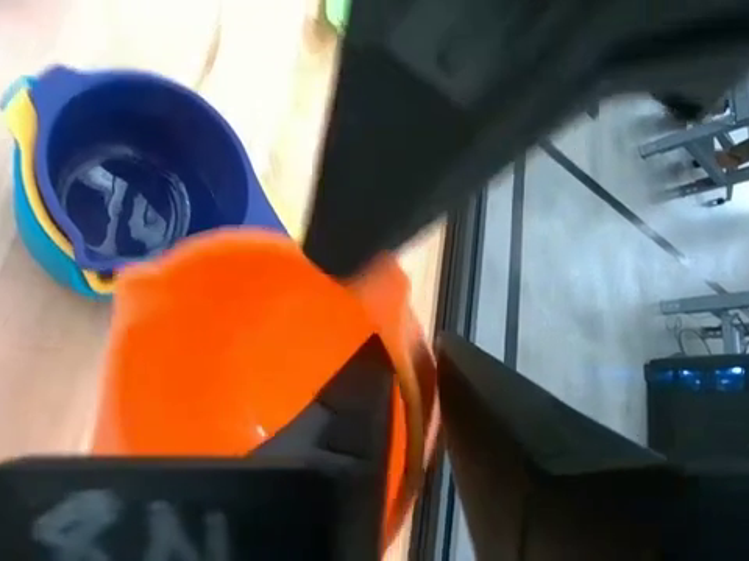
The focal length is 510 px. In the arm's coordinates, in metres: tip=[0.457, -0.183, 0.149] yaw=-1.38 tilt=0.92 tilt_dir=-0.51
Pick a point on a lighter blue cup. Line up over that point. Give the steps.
Lighter blue cup: pixel (36, 248)
Spot straight below the gripper: (311, 378)
Gap right in the picture ≈ -0.060 m
Gap up in the picture ≈ 0.048 m
Picture right, in the arm's axes = (cos(yaw), sin(yaw)) = (cos(-1.38), sin(-1.38)) = (0.190, -0.982)
Picture up, in the arm's axes = (-sin(yaw), cos(yaw)) = (0.982, 0.190)
Move = gap right × picture right + gap up × picture up = -0.060 × (0.190, -0.982) + 0.048 × (0.982, 0.190) = (0.036, 0.068) m
Goal = tip + move = (0.457, -0.183) + (0.036, 0.068) = (0.493, -0.115) m
Length of the move = √(0.036² + 0.068²) = 0.077 m
Lined up to begin with (within 0.02 m)? 0.077 ≥ 0.02, so no
